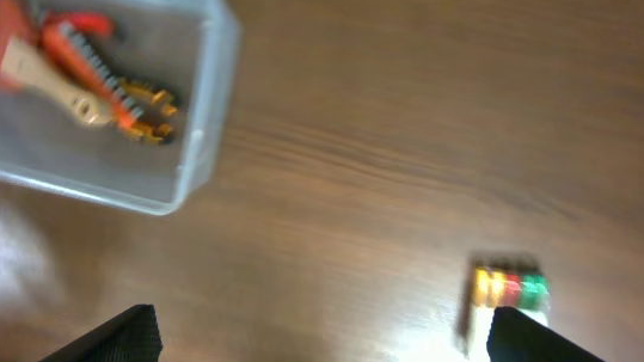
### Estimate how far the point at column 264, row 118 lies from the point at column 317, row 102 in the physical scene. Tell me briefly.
approx 0.05 m

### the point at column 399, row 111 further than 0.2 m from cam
yes

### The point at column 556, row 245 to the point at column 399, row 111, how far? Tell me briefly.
Straight line: 0.20 m.

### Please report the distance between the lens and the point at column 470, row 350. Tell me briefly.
0.39 m from the camera.

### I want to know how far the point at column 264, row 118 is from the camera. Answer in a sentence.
That's 0.38 m.

